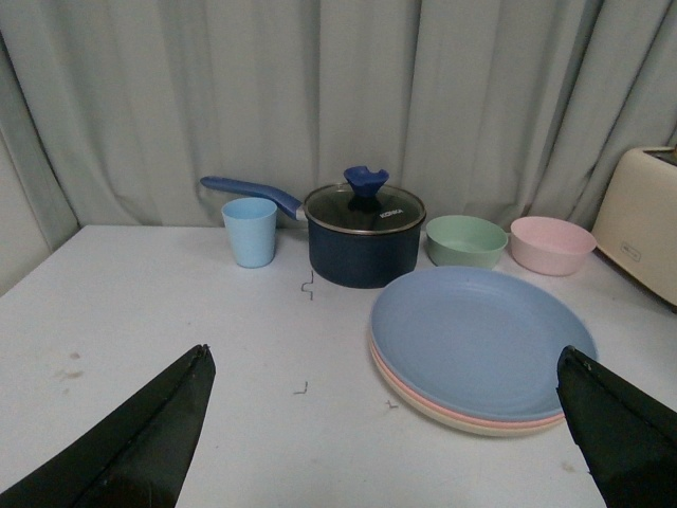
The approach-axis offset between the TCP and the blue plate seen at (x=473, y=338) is 29 centimetres.
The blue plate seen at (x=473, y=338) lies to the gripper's right.
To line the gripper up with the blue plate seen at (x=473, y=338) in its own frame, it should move 14 centimetres to the right and 24 centimetres down.
